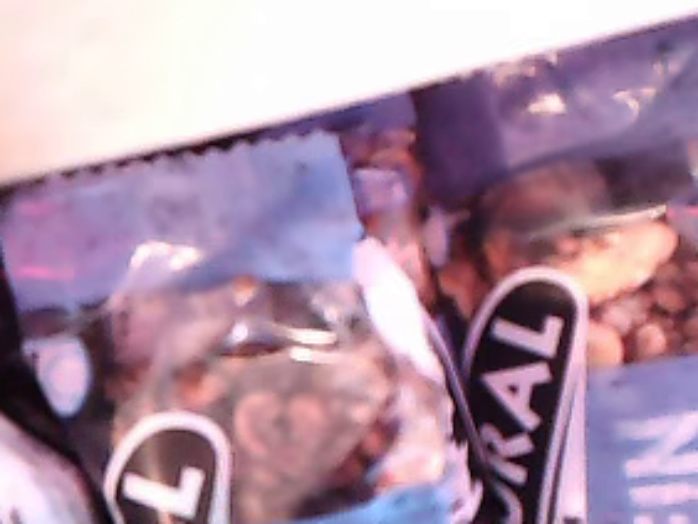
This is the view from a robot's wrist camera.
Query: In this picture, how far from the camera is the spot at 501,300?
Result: It's roughly 13.7 centimeters from the lens.
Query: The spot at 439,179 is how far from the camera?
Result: Estimated at 13.9 centimeters.
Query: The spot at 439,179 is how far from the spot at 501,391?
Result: The distance is about 2.7 centimeters.
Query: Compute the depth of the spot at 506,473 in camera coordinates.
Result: 14.0 centimeters or so.
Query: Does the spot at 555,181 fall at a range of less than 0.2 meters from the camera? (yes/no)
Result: yes
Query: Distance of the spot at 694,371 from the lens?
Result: The camera is 13.3 centimeters from the spot at 694,371.
